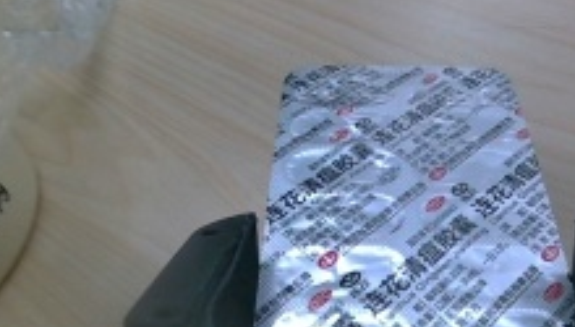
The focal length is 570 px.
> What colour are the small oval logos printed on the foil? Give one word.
Red
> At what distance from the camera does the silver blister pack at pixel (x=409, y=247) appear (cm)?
8.8
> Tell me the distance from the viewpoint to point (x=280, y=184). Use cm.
10.0
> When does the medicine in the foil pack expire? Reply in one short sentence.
I can't tell the expiry date from this photo.
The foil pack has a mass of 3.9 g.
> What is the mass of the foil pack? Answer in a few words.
3.9 g
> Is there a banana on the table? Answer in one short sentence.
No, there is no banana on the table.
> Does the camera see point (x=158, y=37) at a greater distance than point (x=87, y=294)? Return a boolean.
True
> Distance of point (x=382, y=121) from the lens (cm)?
11.2
